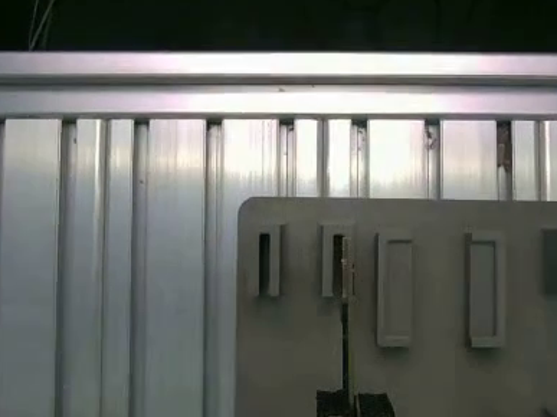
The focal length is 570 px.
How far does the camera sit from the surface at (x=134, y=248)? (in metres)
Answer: Approx. 0.317m.
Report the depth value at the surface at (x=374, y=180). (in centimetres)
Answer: Approx. 30.7cm.
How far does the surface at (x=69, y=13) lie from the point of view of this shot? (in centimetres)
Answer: Approx. 118.5cm.
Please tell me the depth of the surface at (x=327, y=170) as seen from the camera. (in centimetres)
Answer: Approx. 31.0cm.
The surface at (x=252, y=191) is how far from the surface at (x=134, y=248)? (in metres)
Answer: Approx. 0.071m.
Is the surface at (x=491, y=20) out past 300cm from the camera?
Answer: No.
